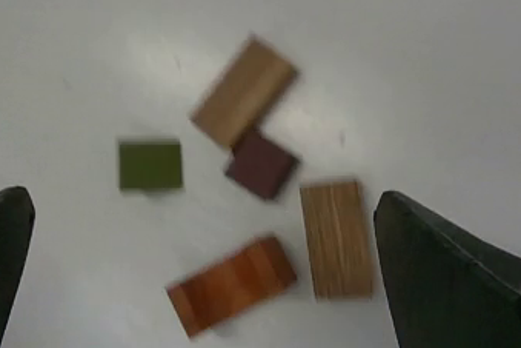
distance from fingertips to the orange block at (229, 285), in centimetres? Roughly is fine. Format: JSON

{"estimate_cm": 19}

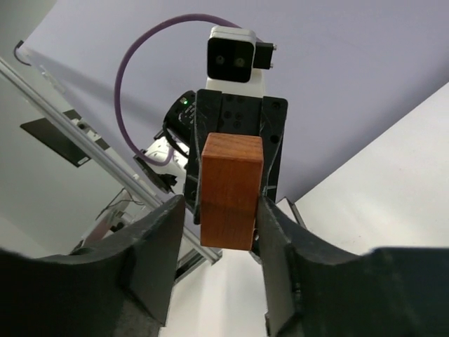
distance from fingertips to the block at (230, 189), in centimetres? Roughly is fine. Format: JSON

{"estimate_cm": 1}

